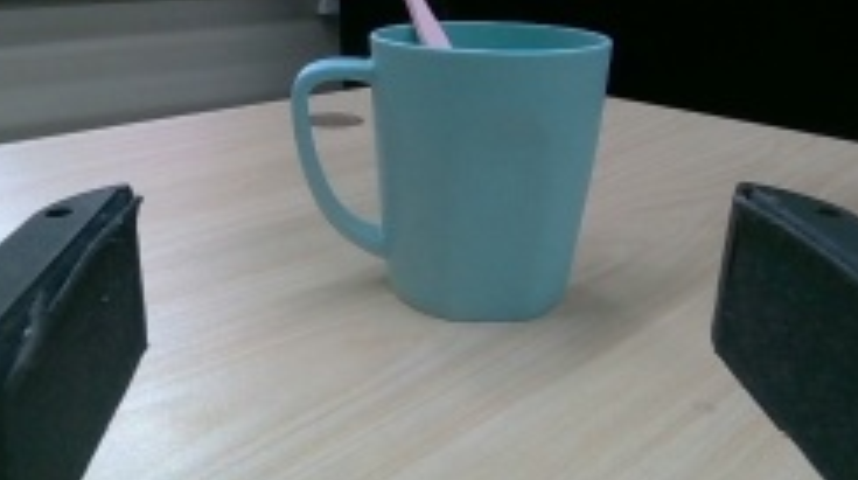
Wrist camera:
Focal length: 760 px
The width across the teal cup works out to 109 millimeters.
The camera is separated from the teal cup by 246 millimeters.
